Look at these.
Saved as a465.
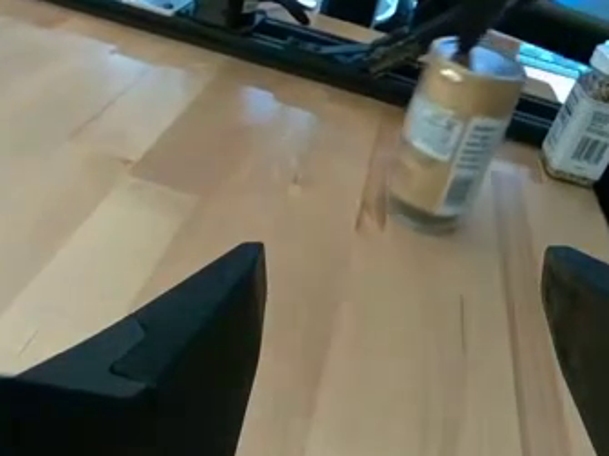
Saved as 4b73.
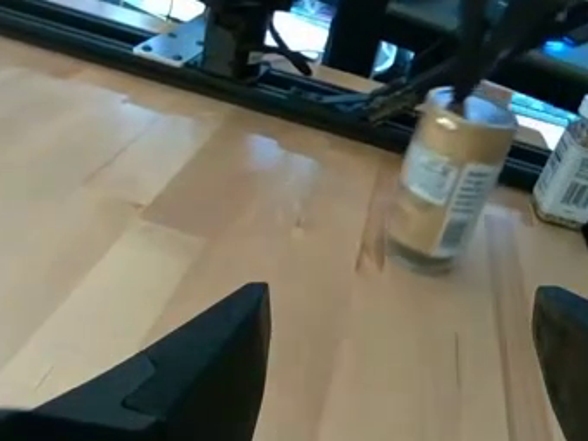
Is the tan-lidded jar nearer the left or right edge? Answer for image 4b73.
right
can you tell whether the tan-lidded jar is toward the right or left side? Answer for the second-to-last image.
right
